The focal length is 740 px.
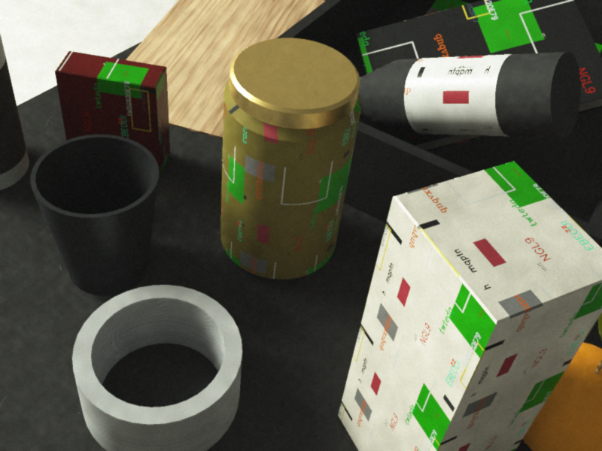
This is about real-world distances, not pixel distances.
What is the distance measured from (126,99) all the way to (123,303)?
17.7 centimetres

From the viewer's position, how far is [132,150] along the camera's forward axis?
1.617ft

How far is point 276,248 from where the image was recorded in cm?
50.5

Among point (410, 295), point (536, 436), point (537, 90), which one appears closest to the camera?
point (410, 295)

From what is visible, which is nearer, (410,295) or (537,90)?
(410,295)

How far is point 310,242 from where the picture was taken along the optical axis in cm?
50.7

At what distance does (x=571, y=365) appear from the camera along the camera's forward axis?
1.385 feet

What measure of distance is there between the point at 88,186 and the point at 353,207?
0.682 ft

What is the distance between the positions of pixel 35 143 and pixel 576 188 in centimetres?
46.0

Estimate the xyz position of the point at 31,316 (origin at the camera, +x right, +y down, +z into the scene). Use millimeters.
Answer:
(-180, 61, 493)

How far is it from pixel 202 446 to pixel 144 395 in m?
0.054

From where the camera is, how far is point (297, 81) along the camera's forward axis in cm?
44.7

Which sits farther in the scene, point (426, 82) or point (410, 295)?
point (426, 82)

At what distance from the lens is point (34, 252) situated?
1.745 feet

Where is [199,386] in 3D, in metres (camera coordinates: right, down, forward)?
(-0.064, 0.102, 0.467)

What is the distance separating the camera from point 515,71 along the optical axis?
0.519 meters

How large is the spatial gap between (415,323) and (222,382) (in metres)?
0.131

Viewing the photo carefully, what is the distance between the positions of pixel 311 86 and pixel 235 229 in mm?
121

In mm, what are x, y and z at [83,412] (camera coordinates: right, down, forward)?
(-130, 111, 440)

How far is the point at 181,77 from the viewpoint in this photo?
69.5 cm

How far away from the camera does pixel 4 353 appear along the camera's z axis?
0.471 m

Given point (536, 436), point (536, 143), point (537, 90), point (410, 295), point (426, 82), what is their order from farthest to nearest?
point (536, 143), point (426, 82), point (537, 90), point (536, 436), point (410, 295)

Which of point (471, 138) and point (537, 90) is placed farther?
point (471, 138)
